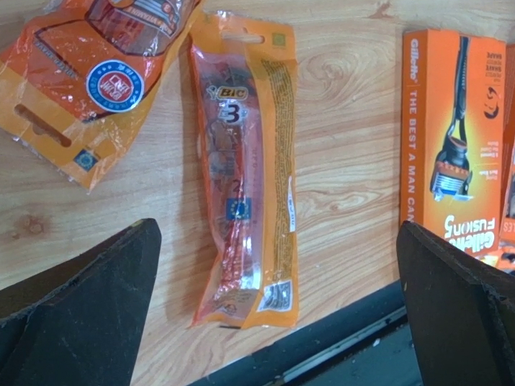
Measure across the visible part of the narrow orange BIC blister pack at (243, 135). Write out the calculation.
Physical size ≈ 17.9 cm
Endpoints: (243, 18), (245, 327)
Size in the image = √((245 - 243)² + (327 - 18)²) = 309 px
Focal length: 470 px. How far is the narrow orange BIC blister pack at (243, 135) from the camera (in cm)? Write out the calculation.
Distance = focal length · physical size / size in the image = 470 · 17.9 / 309 = 27.2 cm
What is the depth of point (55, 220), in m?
0.226
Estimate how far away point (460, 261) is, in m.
0.108
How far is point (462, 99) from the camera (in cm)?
35.8
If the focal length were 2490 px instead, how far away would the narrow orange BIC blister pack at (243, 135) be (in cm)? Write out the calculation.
Distance = focal length · physical size / size in the image = 2490 · 17.9 / 309 = 144.2 cm
